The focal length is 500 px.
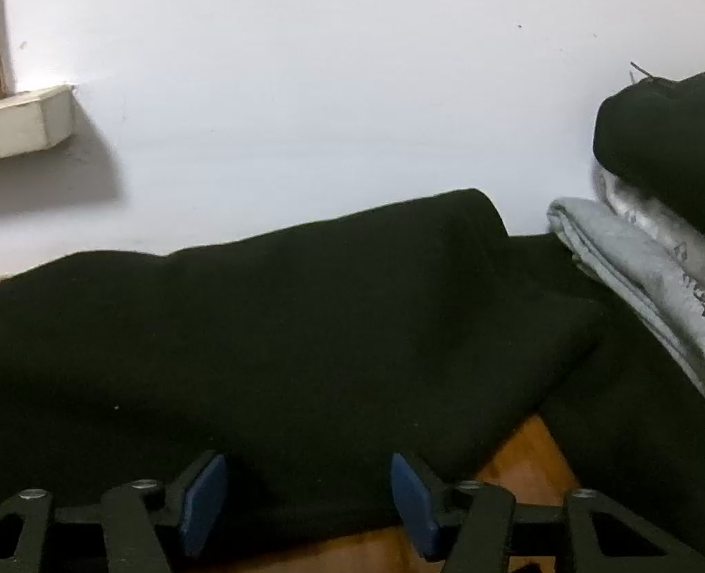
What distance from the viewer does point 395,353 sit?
0.575 ft

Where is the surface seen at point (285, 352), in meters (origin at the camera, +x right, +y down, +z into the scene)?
(-0.023, 0.022, 0.173)

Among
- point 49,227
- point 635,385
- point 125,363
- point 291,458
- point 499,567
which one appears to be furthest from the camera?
point 49,227

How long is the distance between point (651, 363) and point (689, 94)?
5.62 inches

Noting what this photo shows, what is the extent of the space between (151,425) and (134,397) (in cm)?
1.3

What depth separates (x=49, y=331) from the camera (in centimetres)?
17.8

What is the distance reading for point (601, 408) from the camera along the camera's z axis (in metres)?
0.184

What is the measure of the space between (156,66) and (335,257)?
0.469ft

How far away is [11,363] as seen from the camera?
0.529ft

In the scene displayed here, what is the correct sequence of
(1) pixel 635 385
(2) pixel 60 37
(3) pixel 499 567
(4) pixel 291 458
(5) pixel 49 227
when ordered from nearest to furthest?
1. (3) pixel 499 567
2. (4) pixel 291 458
3. (1) pixel 635 385
4. (2) pixel 60 37
5. (5) pixel 49 227

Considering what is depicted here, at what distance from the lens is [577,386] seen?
7.68 inches

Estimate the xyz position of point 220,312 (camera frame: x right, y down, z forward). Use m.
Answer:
(-0.049, 0.009, 0.189)

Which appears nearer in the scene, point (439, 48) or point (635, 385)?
point (635, 385)

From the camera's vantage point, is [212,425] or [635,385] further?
[635,385]

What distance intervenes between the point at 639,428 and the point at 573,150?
7.36 inches

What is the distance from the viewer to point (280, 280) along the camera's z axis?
205mm

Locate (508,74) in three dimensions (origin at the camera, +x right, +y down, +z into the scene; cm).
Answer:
(9.0, -12.2, 26.8)

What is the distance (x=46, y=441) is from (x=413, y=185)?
23.1cm

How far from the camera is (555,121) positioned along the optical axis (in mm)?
284

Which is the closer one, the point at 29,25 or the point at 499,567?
the point at 499,567

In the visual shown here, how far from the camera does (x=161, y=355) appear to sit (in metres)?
0.169

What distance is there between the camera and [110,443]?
140mm

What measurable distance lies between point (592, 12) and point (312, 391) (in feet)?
0.888
